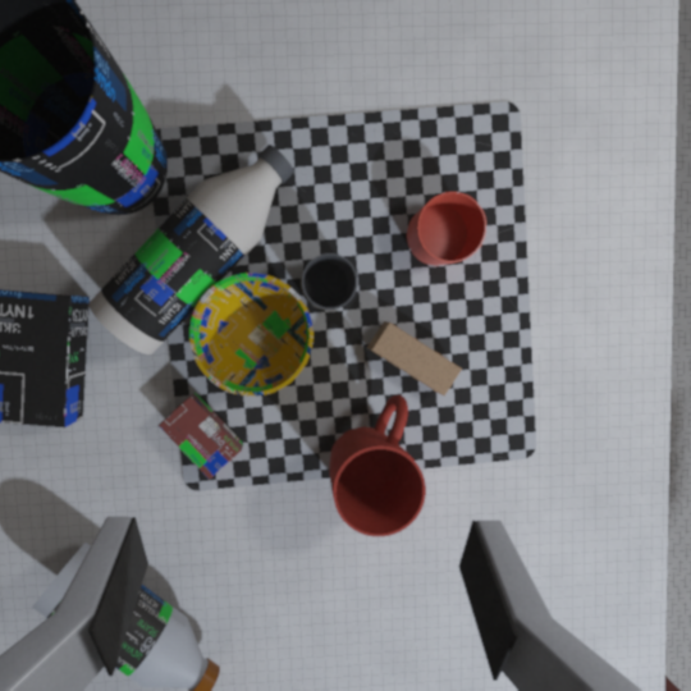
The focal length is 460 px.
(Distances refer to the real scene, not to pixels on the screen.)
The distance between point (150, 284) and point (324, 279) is 15.3 centimetres.
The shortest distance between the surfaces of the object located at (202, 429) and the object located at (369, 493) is 8.0 centimetres.
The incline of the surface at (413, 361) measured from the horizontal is 0°.
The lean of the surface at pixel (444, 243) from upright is 90°.
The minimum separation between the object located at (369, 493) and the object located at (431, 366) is 2.3 centimetres.
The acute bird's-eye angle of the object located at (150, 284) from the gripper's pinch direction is 47°.
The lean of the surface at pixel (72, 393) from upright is 1°.
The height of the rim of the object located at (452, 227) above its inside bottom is 3.6 centimetres.
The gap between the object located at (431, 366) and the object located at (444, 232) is 6.4 centimetres.
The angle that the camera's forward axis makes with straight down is 9°.
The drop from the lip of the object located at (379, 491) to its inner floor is 7.3 centimetres.
